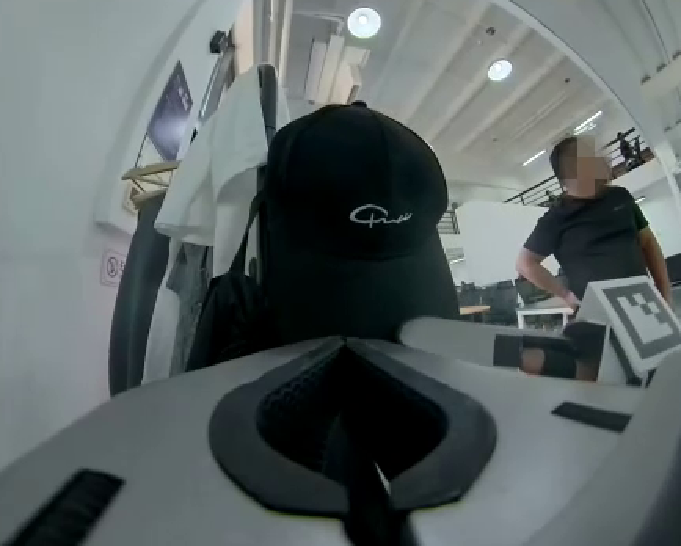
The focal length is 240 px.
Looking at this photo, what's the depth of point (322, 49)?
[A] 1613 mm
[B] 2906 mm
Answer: B
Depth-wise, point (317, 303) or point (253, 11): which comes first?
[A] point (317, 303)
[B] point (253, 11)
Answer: A
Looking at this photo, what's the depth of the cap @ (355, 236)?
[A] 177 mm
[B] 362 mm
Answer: A
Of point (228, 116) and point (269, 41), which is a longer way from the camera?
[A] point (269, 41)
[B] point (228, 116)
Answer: A
